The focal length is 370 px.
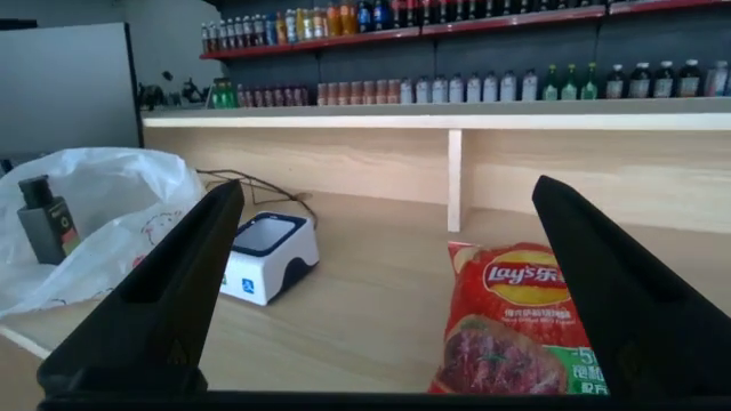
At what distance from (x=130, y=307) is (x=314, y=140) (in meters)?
0.712

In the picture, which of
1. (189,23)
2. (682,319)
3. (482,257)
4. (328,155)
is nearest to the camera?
(682,319)

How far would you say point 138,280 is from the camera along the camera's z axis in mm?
80

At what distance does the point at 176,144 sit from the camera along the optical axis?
3.317 ft

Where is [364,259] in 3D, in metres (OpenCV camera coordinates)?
(0.002, 0.075, 0.501)

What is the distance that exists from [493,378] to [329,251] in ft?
1.070

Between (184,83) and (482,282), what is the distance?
3154mm

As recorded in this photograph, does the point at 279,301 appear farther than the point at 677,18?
No

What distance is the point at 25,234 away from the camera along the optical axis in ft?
1.905

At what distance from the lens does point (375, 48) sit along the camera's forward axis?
2066mm

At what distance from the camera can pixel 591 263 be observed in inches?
3.75

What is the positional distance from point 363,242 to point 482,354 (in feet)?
1.001

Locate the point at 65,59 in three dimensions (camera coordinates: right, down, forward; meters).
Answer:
(-0.730, -0.353, 0.914)

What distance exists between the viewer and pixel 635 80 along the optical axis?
141.7 centimetres

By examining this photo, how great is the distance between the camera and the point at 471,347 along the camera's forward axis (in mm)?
268

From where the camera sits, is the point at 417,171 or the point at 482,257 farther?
the point at 417,171

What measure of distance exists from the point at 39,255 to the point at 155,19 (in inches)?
118.44

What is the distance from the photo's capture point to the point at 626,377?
8.1 cm

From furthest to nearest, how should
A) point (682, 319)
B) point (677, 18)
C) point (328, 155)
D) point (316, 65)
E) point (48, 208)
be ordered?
point (316, 65) → point (677, 18) → point (328, 155) → point (48, 208) → point (682, 319)

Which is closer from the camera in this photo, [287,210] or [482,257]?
[482,257]

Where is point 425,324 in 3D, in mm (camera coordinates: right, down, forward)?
(61, 119, 366)

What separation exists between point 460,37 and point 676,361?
2.030m

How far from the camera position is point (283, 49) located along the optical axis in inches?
82.98
